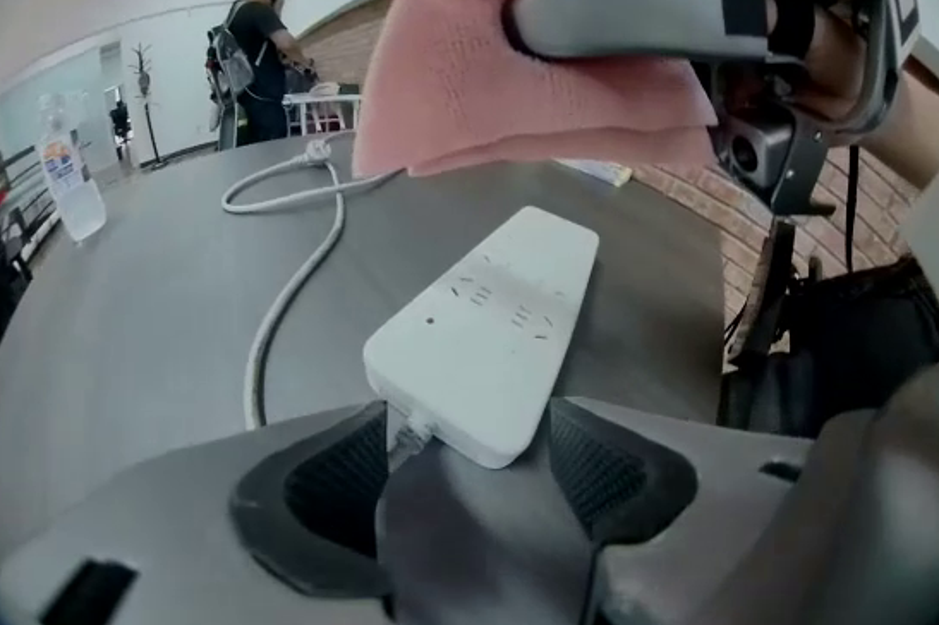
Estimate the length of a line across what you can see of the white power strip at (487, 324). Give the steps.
Actual size ≈ 8.1 cm
Edges: (423, 293), (562, 361)
Size in pixels = √((562 - 423)² + (361 - 293)²) = 155 px
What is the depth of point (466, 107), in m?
0.095
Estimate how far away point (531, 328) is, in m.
0.135
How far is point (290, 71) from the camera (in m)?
1.222
